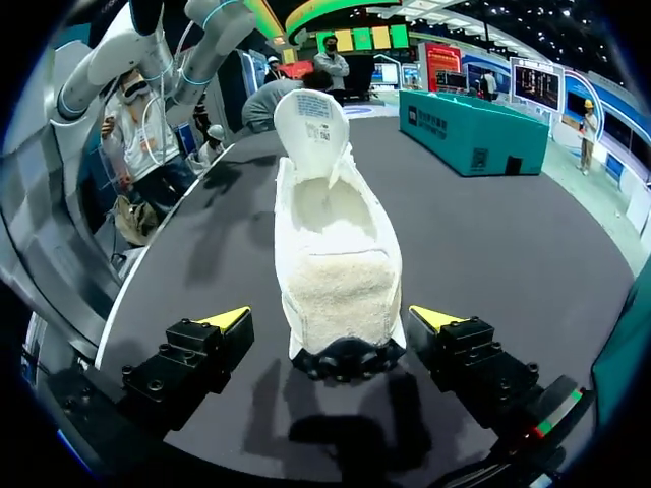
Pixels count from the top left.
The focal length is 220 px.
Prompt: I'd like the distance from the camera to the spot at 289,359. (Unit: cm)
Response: Estimated at 15.7 cm.

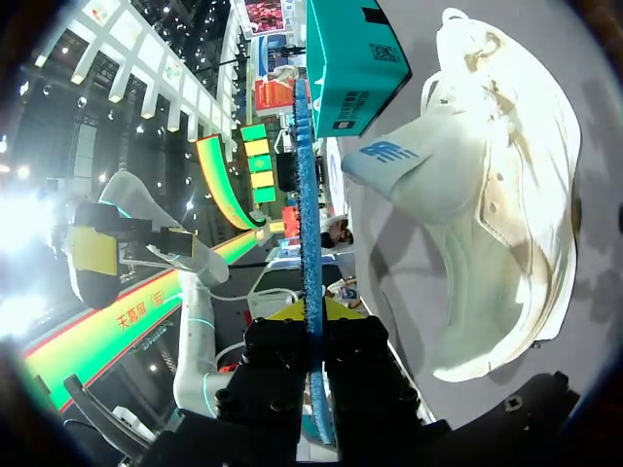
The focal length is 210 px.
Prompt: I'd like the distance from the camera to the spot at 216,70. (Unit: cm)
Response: Estimated at 634.6 cm.

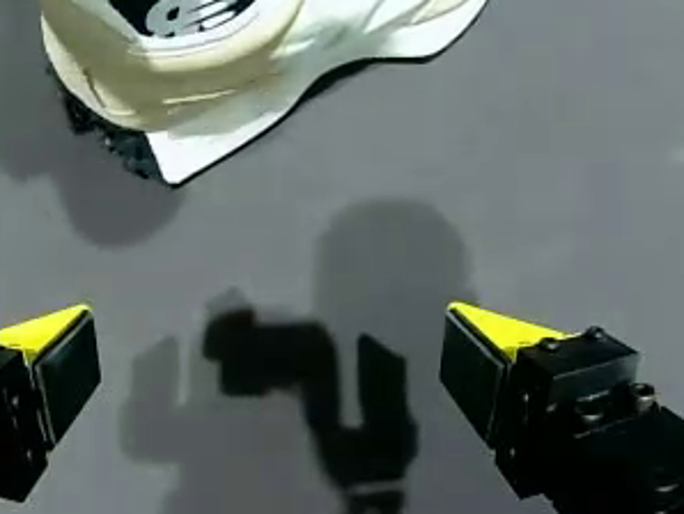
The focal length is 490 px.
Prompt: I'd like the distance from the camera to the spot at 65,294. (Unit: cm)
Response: Estimated at 22.2 cm.

